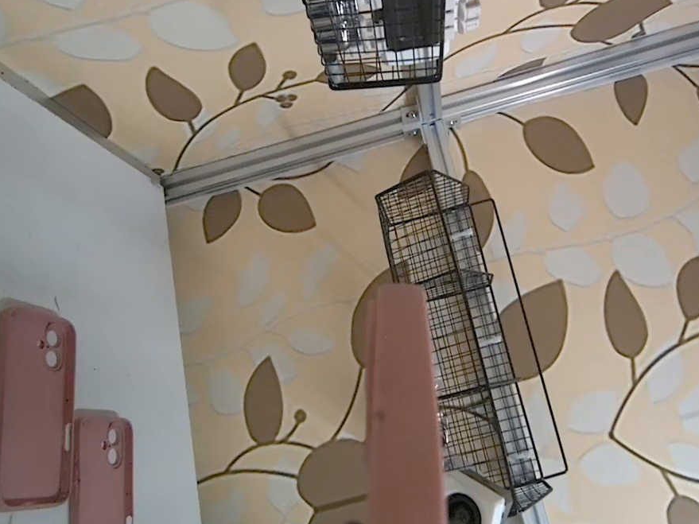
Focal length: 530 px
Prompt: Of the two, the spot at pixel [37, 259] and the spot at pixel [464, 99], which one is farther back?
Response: the spot at pixel [464, 99]

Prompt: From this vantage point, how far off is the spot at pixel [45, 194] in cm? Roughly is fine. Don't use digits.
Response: fifty-six centimetres

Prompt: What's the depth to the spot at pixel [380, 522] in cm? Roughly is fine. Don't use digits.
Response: seven centimetres

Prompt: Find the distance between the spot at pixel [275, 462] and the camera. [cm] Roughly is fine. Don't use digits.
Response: seventy-six centimetres

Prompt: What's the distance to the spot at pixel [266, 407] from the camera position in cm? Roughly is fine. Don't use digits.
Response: seventy-seven centimetres

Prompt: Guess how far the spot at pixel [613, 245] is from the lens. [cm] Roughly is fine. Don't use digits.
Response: seventy-one centimetres

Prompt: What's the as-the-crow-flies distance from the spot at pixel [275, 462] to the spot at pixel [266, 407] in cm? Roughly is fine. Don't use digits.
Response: seven centimetres

